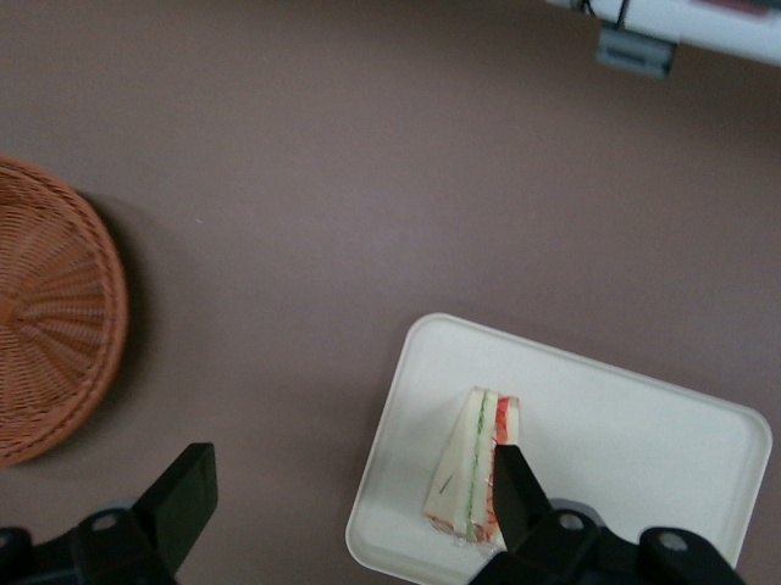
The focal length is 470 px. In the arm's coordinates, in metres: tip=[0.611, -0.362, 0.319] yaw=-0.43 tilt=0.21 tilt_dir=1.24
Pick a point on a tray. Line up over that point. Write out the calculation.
Tray: at (611, 428)
Where the gripper would land: (387, 363)
Offset right in the image: about 0.222 m
Offset up in the image: about -0.067 m
Image right, in the arm's axes = (cos(yaw), sin(yaw)) = (cos(-0.43), sin(-0.43)) = (0.909, -0.417)
Image up, in the arm's axes = (-sin(yaw), cos(yaw)) = (0.417, 0.909)
Move = offset right * image right + offset up * image up = 0.222 * (0.909, -0.417) + (-0.067) * (0.417, 0.909) = (0.174, -0.153) m
Target = tip + move = (0.611, -0.362) + (0.174, -0.153) = (0.785, -0.515) m
Distance to move = sqrt(0.174^2 + (-0.153)^2) = 0.232 m
Lined up already (within 0.02 m)? 0.232 >= 0.02, so no
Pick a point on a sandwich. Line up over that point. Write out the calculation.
Sandwich: at (470, 471)
Where the gripper would land: (387, 363)
Offset right in the image: about 0.080 m
Offset up in the image: about -0.105 m
Image right, in the arm's axes = (cos(yaw), sin(yaw)) = (cos(-0.43), sin(-0.43)) = (0.909, -0.417)
Image up, in the arm's axes = (-sin(yaw), cos(yaw)) = (0.417, 0.909)
Move = offset right * image right + offset up * image up = 0.080 * (0.909, -0.417) + (-0.105) * (0.417, 0.909) = (0.029, -0.129) m
Target = tip + move = (0.611, -0.362) + (0.029, -0.129) = (0.640, -0.491) m
Distance to move = sqrt(0.029^2 + (-0.129)^2) = 0.132 m
Lined up already (within 0.02 m)? 0.132 >= 0.02, so no
